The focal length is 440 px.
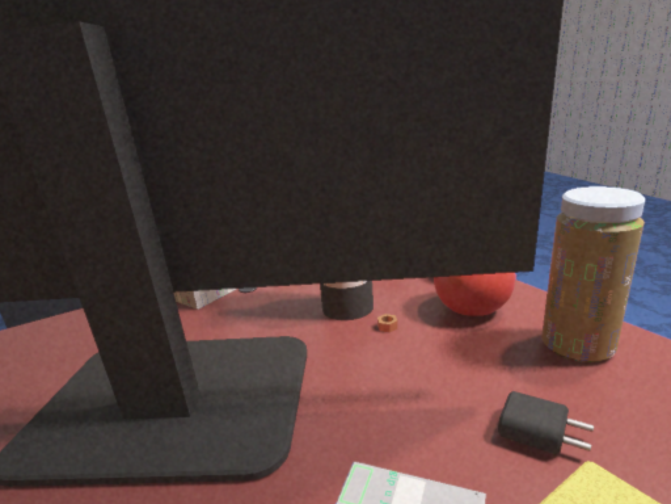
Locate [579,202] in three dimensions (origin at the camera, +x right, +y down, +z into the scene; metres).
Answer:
(0.187, -0.037, 0.335)

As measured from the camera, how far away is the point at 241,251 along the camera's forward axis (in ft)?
1.022

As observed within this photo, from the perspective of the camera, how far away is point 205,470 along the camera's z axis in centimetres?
28.4

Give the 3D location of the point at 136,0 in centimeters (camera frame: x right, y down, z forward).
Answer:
(-11.4, -14.3, 25.9)

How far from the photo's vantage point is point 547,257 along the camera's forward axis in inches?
91.66

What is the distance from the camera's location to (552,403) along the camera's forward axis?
301 mm

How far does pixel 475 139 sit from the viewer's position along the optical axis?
277mm

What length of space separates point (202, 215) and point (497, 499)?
0.263 m

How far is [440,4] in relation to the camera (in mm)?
253

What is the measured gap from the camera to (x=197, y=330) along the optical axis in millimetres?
483

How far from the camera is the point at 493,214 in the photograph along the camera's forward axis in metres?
0.294

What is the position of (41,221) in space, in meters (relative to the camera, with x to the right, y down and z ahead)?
(-0.208, -0.021, 0.310)

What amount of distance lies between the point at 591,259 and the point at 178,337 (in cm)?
32.2

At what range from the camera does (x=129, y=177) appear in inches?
10.87
